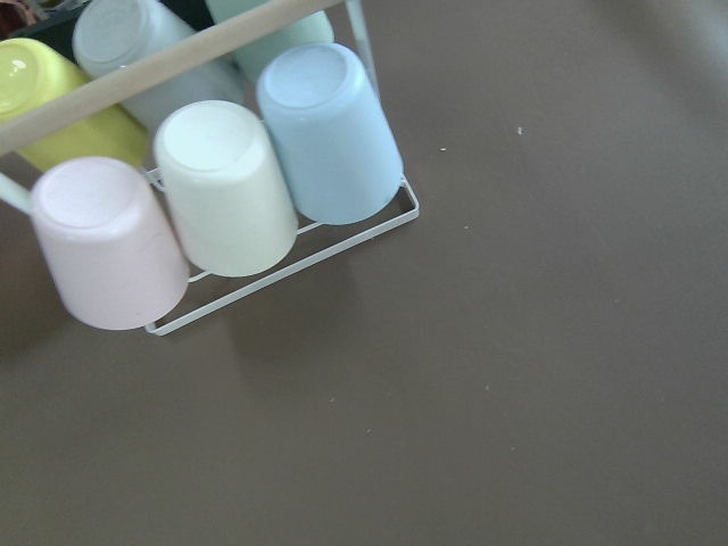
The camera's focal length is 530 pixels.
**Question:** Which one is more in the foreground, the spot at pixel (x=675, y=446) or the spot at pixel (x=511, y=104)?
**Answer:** spot at pixel (x=675, y=446)

